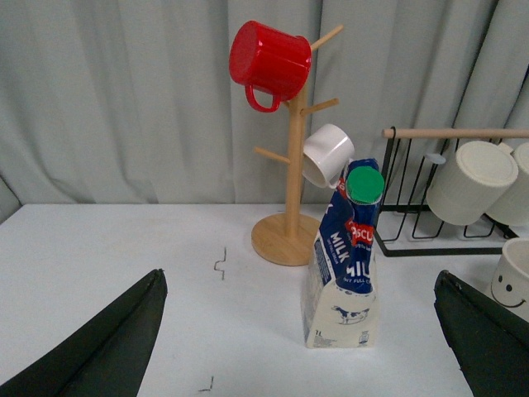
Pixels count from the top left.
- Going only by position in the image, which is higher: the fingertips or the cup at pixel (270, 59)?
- the cup at pixel (270, 59)
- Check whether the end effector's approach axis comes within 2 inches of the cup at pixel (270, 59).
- yes
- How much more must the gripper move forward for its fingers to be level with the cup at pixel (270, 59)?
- around 292 millimeters
